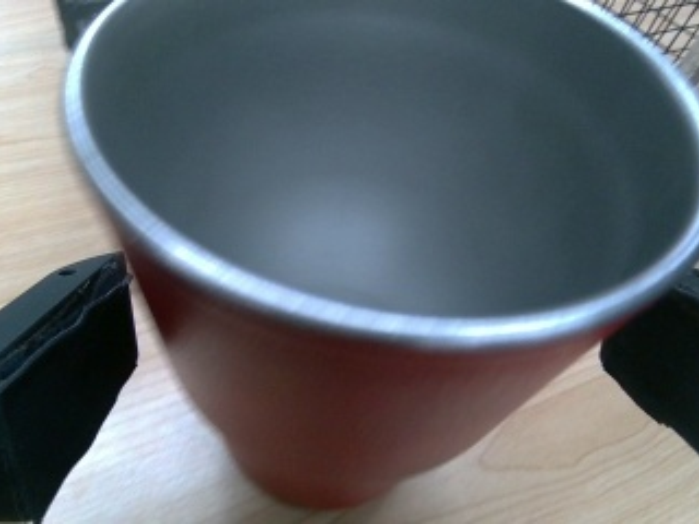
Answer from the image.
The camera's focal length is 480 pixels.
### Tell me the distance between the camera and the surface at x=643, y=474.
The range from the camera to the surface at x=643, y=474 is 16.8 centimeters.

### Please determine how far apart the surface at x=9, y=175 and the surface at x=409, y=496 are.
The actual distance between the surface at x=9, y=175 and the surface at x=409, y=496 is close to 22.5 centimeters.

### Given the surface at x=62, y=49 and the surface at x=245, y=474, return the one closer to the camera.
Between the surface at x=245, y=474 and the surface at x=62, y=49, the nearer to the camera turns out to be the surface at x=245, y=474.

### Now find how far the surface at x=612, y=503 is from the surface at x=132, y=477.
Straight-line distance, the surface at x=132, y=477 to the surface at x=612, y=503: 15.8 centimeters.

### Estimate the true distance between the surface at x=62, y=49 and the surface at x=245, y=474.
The real-world distance between the surface at x=62, y=49 and the surface at x=245, y=474 is approximately 28.0 centimeters.

